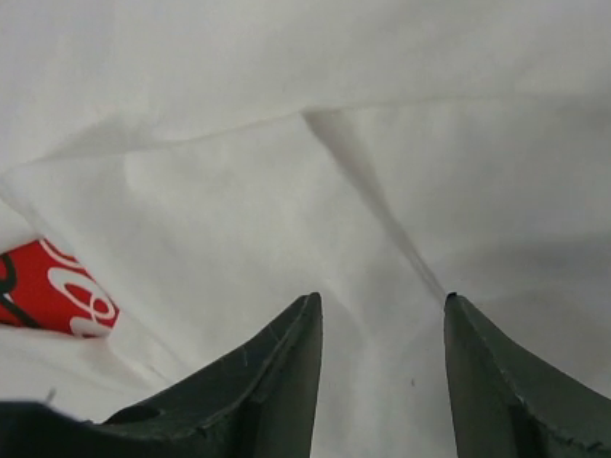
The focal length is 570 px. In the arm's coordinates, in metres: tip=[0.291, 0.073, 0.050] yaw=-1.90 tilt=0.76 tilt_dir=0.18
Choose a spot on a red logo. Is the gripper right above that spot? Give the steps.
Red logo: pixel (19, 295)
Going straight down, the gripper lands at: (433, 272)
Offset right in the picture ≈ -0.209 m
Offset up in the picture ≈ -0.037 m
Picture right, in the arm's axes = (cos(yaw), sin(yaw)) = (cos(-1.90), sin(-1.90)) = (-0.323, -0.946)
Picture up, in the arm's axes = (-sin(yaw), cos(yaw)) = (0.946, -0.323)
Move = offset right × picture right + offset up × picture up = -0.209 × (-0.323, -0.946) + (-0.037) × (0.946, -0.323) = (0.033, 0.210) m
Target = tip + move = (0.291, 0.073) + (0.033, 0.210) = (0.324, 0.283) m
Length of the move = √(0.033² + 0.210²) = 0.213 m
Lined up (within 0.02 m)? 0.213 ≥ 0.02, so no
